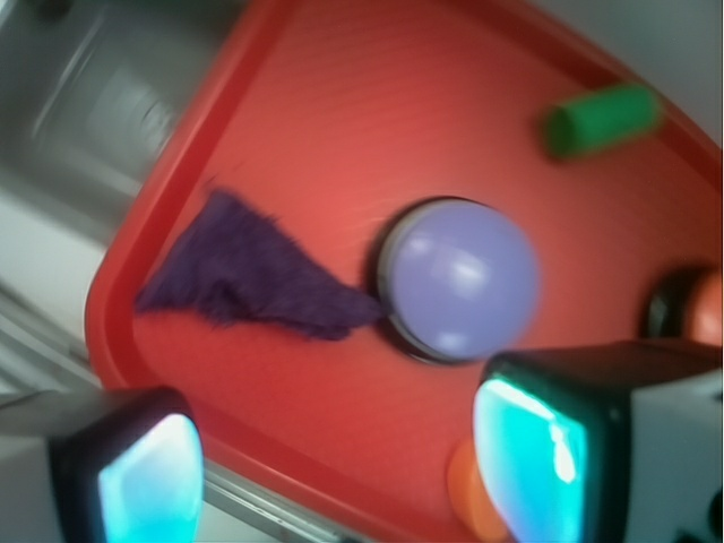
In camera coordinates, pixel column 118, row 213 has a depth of 7.5in.
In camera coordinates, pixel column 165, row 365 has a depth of 7.4in.
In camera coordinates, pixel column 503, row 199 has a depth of 8.0in.
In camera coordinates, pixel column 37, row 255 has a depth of 7.3in.
